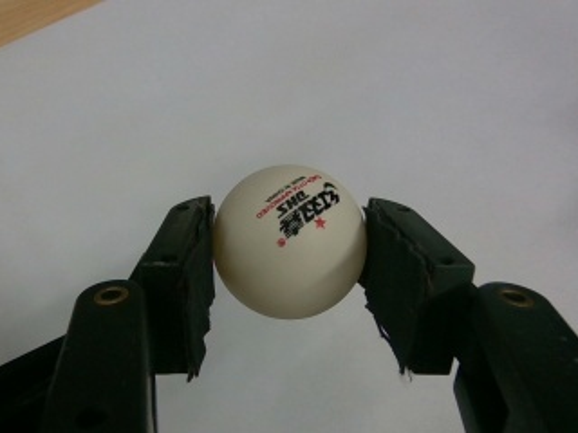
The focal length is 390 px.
Please report the distance between the lens and pixel [371, 78]. Measure in centimeters.
approximately 30.0 cm

Estimate how far from the lens pixel [481, 294] is. Measure in centimeters.
approximately 6.4 cm

Estimate depth: pixel [425, 165]. Measure in centimeters.
approximately 27.5 cm

What depth does the camera see pixel [237, 246] at in centimeters?
approximately 8.2 cm

Is pixel [439, 125] nearer to the point the photo was taken from than pixel [557, 403]? (Y/N)
N

If I'm looking through this camera, how far away is pixel [82, 186] in centimeters?
approximately 23.4 cm

